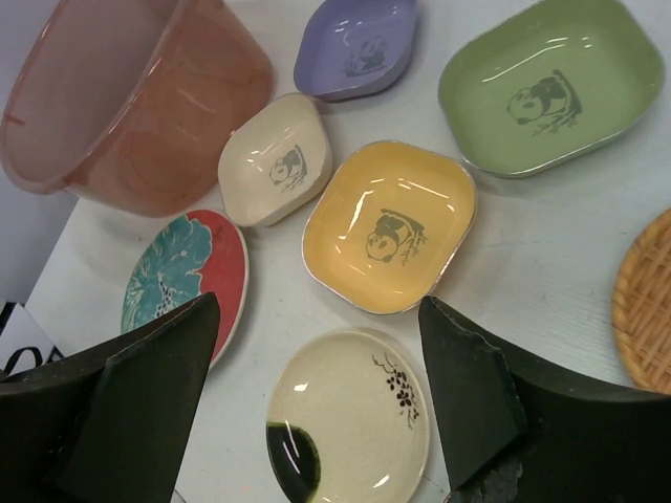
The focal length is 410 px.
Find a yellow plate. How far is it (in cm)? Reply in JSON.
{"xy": [388, 225], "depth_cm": 38.3}
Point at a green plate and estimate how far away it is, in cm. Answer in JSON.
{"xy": [548, 86], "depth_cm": 34.2}
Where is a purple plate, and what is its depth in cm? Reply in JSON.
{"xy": [354, 51], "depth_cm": 47.9}
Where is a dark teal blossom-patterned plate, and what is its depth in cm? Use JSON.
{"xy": [348, 423], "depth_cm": 34.3}
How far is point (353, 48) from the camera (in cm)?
48.1
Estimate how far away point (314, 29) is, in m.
0.482
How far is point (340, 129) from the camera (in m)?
0.456
